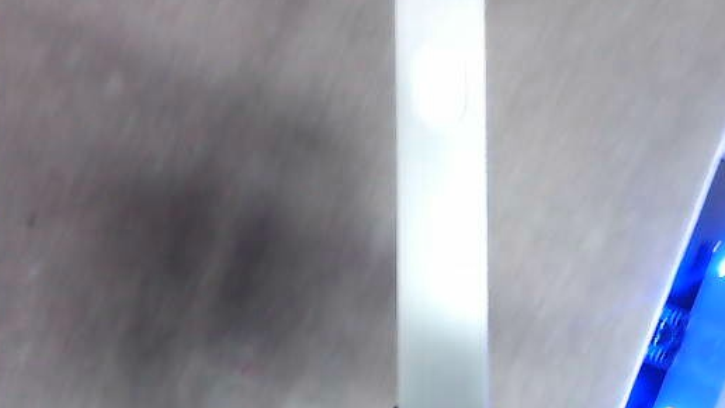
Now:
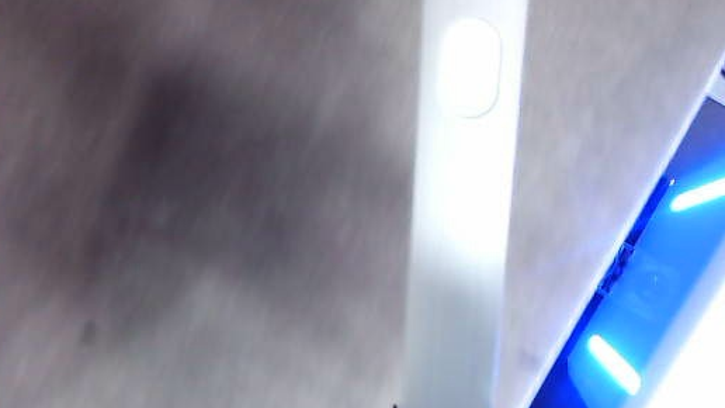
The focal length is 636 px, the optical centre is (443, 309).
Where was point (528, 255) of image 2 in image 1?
[573, 341]
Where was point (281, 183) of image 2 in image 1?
[340, 307]
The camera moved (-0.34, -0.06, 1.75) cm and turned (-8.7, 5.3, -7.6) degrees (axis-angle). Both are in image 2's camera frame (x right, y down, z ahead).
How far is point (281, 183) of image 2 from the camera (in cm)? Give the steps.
Same point in image 1: (340, 307)
Lens distortion: small
Without the rotation = (340, 307) rotated by (8.7, -5.3, 7.6) degrees = (284, 191)
Parallax in y = 191 - 183 = 8 px, too small to triangulate
Depth ≈ 22.4 cm
